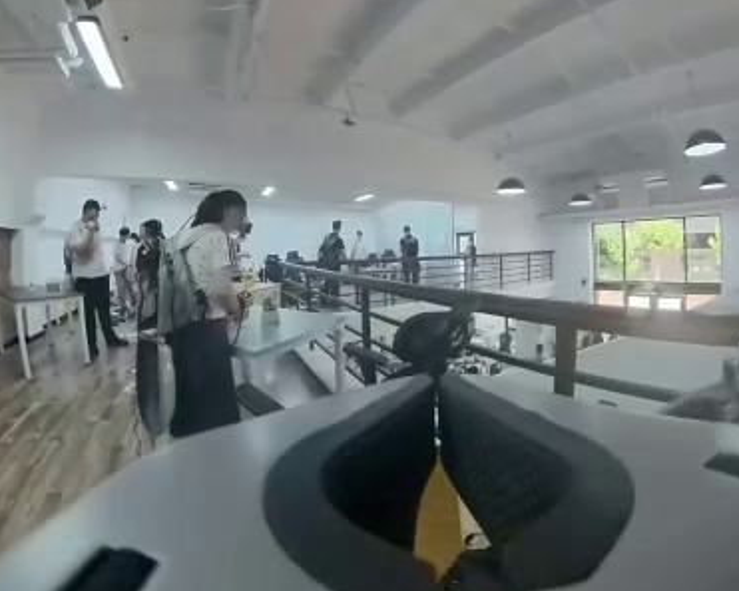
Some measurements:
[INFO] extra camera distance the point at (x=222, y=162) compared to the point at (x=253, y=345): 234 centimetres
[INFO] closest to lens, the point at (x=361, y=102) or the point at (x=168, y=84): the point at (x=168, y=84)
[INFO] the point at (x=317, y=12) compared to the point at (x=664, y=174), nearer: the point at (x=317, y=12)
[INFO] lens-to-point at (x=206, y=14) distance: 201 centimetres
